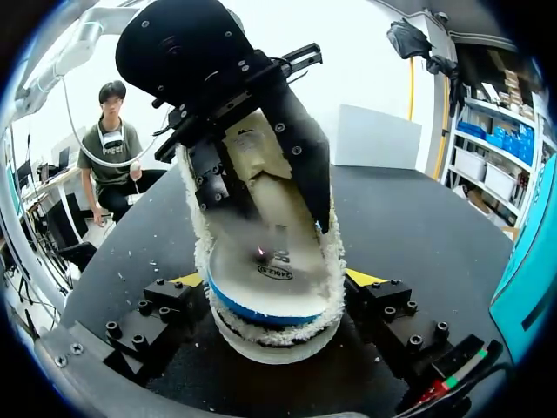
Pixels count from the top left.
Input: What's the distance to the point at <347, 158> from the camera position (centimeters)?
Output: 39.1 cm
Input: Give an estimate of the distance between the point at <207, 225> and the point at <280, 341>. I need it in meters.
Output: 0.068 m
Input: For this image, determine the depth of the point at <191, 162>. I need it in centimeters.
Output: 9.7 cm
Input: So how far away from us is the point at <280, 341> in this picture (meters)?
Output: 0.059 m
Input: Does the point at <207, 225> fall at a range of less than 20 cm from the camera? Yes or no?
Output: Yes
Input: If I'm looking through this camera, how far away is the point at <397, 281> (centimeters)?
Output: 7.0 cm
